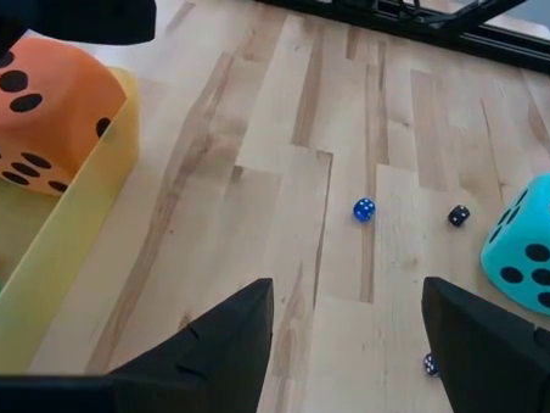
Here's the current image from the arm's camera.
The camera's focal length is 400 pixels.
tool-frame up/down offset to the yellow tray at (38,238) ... 2.3 cm down
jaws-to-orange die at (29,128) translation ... 18.0 cm to the left, then 2.9 cm up, then 13.8 cm forward
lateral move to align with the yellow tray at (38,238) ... 15.8 cm to the left
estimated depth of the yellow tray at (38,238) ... 20.7 cm
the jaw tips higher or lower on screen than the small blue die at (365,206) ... lower
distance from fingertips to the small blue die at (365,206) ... 23.3 cm
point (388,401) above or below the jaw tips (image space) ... below
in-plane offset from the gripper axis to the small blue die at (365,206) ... 3.1 cm to the right, then 4.7 cm down
